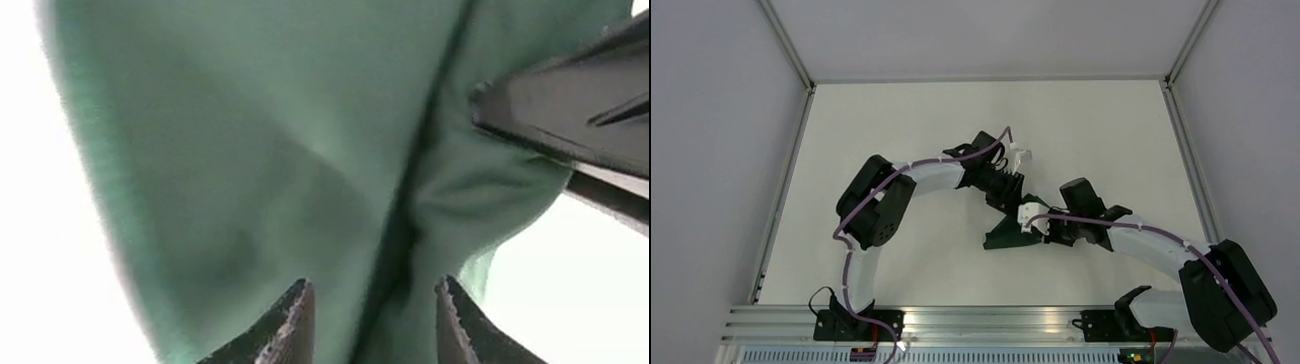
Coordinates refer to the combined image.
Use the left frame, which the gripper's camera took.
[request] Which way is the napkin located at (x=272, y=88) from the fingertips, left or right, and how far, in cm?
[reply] 2.3 left
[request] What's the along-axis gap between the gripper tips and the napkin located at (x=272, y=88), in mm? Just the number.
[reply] 38
